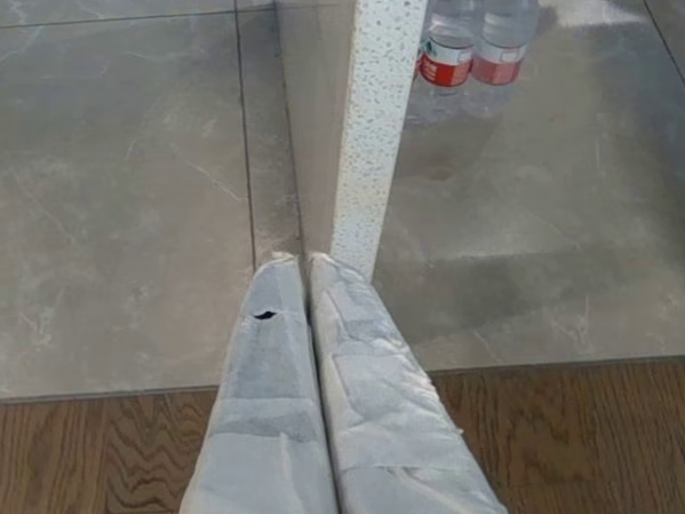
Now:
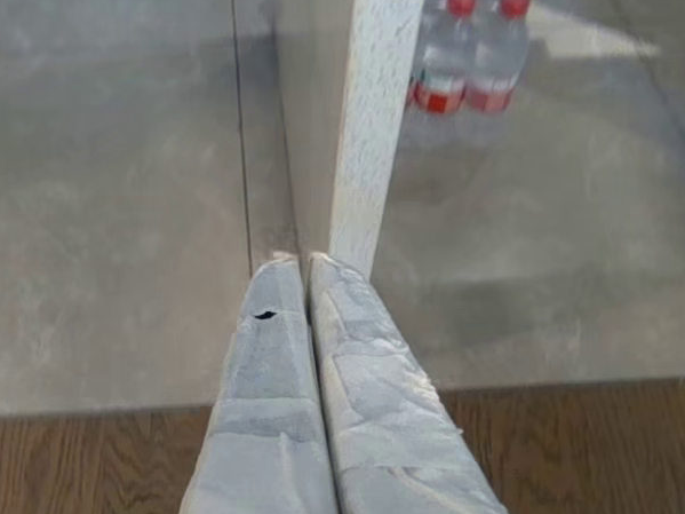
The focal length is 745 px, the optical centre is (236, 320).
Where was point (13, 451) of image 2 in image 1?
[15, 435]
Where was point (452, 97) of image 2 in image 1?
[459, 69]
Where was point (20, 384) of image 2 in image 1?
[20, 366]
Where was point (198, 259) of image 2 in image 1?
[200, 237]
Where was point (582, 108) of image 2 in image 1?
[592, 78]
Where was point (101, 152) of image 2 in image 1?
[100, 128]
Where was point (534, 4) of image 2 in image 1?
out of view
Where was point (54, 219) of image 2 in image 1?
[53, 197]
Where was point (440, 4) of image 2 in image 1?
out of view
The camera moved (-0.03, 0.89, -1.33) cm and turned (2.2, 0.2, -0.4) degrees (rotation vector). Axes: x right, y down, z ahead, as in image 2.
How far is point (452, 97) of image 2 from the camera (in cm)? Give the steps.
Match in image 1: (459, 69)
Lens distortion: small
Corrected for the turn = (459, 69) rotated by (-2.2, -0.2, 0.4) degrees = (455, 102)
Disparity in y = 102 - 97 = 5 px, too small to triangulate
Depth by eye: about 94.3 cm
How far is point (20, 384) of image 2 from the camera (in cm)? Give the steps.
Match in image 1: (20, 366)
Lens distortion: small
Corrected for the turn = (20, 366) rotated by (-2.2, -0.2, 0.4) degrees = (16, 393)
Disparity in y = 393 - 384 = 9 px, too small to triangulate
Depth by eye: about 84.1 cm
